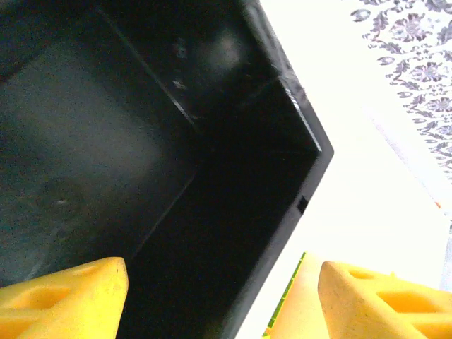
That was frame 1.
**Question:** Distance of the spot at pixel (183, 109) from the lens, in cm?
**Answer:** around 16.8 cm

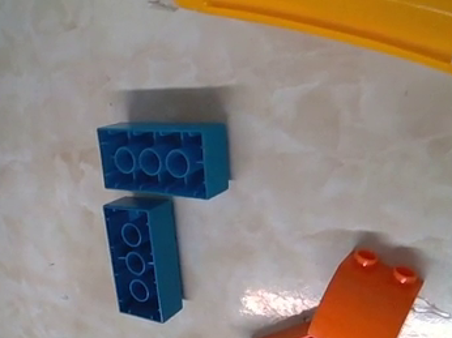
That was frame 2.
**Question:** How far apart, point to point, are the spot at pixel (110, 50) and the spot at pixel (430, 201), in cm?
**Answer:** around 17.1 cm

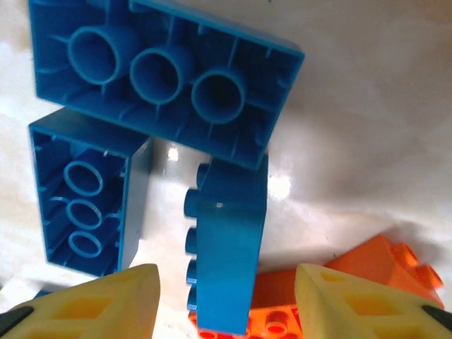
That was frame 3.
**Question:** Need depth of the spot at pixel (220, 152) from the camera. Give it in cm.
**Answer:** around 7.6 cm

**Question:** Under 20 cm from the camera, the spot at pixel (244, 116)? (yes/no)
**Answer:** yes

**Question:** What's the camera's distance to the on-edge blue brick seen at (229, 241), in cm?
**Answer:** around 8.1 cm

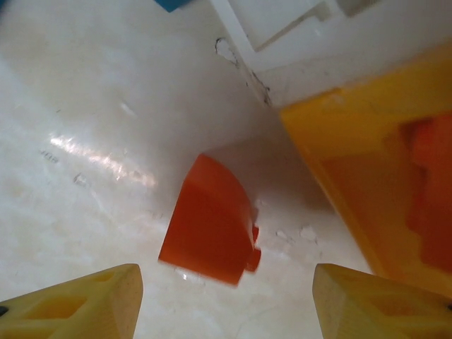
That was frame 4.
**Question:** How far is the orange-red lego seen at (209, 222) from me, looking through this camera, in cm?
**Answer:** around 8.7 cm

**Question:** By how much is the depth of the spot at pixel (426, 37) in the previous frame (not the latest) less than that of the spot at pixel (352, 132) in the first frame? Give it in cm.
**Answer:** 23.2 cm

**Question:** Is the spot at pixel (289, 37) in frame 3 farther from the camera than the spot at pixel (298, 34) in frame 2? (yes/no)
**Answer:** no

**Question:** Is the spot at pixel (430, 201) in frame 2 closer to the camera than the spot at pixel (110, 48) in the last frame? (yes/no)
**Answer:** no

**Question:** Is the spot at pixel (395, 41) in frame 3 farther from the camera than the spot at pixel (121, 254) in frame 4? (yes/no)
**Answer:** no

